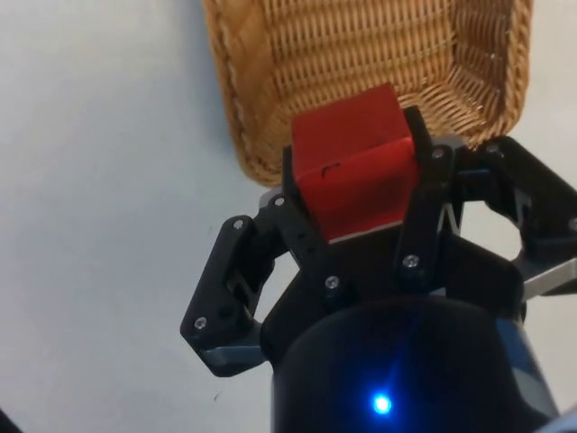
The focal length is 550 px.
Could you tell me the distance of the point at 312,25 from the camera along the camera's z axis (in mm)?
368

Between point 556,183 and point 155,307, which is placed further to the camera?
point 155,307

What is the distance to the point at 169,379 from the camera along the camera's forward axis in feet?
2.00

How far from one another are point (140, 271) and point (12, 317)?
13.6 cm

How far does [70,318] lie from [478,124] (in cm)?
40.9

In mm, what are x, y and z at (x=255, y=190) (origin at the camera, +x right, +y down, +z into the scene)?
(-29, -30, 463)

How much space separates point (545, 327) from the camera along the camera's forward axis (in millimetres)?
613

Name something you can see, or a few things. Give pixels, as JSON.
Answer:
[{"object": "cube", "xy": [356, 163]}]

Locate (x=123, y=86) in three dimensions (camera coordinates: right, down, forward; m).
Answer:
(-0.120, -0.101, 0.397)

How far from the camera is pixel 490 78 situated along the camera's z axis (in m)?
0.37

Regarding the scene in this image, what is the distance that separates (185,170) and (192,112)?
53mm

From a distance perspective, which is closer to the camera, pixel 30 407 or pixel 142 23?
pixel 142 23

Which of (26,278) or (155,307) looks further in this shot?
(155,307)

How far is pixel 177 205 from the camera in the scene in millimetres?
465

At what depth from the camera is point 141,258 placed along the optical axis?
0.50 metres

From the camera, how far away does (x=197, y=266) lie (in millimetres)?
511

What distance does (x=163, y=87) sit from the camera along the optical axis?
15.73 inches

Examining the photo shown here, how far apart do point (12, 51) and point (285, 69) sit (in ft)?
0.61
